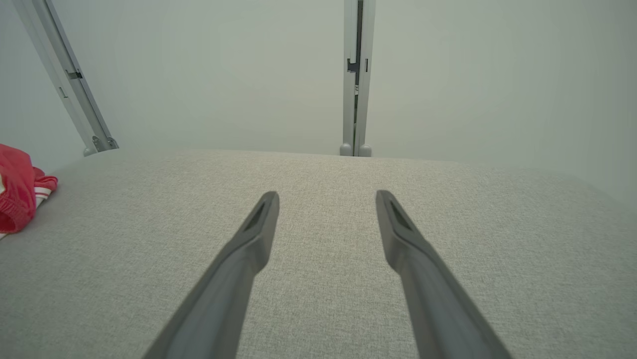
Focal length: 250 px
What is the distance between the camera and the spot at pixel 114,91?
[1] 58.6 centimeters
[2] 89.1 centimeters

2

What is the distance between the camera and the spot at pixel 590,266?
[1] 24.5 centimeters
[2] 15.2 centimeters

1

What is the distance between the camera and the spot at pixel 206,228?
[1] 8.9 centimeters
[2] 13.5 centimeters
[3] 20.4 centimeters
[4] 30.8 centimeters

4

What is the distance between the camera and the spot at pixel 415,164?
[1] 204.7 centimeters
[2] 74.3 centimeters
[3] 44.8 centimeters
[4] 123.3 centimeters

3

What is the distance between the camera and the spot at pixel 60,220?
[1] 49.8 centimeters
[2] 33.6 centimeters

2

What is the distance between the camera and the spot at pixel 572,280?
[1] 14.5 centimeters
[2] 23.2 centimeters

2

